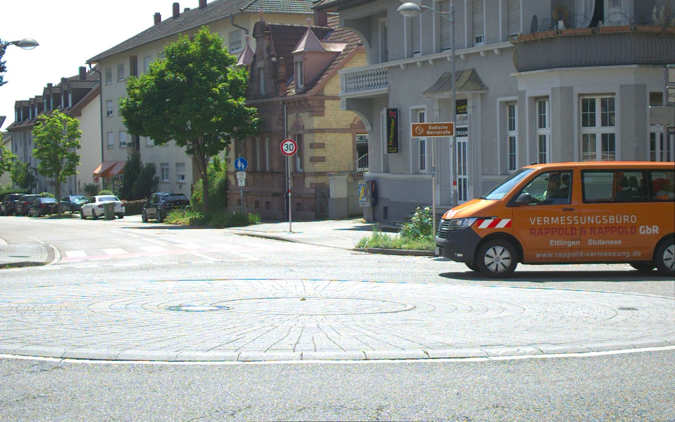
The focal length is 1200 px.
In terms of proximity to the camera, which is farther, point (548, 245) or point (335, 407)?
point (548, 245)

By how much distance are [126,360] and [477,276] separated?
11878mm

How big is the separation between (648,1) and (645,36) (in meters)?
2.11

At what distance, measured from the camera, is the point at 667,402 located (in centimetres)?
791

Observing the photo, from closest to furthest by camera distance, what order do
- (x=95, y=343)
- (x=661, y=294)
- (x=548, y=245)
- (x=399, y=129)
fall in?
1. (x=95, y=343)
2. (x=661, y=294)
3. (x=548, y=245)
4. (x=399, y=129)

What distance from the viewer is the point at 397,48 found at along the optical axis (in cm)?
4603

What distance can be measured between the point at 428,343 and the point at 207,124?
45187mm

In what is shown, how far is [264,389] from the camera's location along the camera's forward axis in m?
8.22

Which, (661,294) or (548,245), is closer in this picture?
(661,294)

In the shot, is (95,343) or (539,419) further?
(95,343)

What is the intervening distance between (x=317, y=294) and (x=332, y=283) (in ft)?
7.25

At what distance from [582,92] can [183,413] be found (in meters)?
26.3

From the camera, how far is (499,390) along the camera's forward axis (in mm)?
8282

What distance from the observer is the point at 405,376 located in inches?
345

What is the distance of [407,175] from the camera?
42628 mm

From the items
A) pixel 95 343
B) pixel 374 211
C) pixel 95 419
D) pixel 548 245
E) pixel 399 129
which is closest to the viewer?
pixel 95 419

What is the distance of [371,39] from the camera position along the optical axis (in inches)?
1841

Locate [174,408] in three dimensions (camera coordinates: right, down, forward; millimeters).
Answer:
(-1022, 1273, 7663)

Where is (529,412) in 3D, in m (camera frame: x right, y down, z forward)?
(1.23, 1.29, 7.59)

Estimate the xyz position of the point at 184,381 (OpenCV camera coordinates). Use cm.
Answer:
(-106, 122, 848)

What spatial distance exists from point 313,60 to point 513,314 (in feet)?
135

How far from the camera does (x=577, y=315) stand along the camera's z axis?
44.3 ft

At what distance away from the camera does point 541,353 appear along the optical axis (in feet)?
31.8
